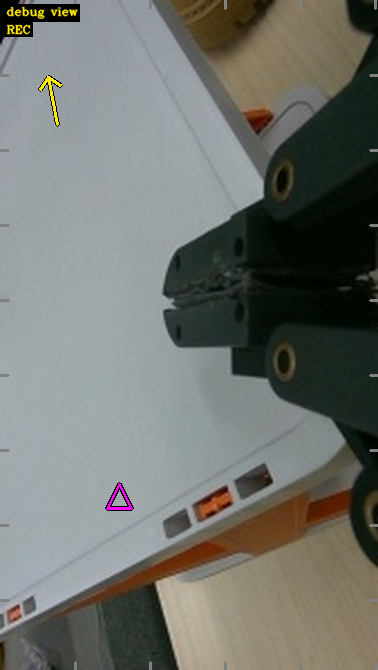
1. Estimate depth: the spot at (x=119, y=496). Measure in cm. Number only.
13.6
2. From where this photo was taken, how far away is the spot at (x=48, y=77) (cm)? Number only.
19.7
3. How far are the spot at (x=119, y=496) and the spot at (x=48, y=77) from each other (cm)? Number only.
16.7
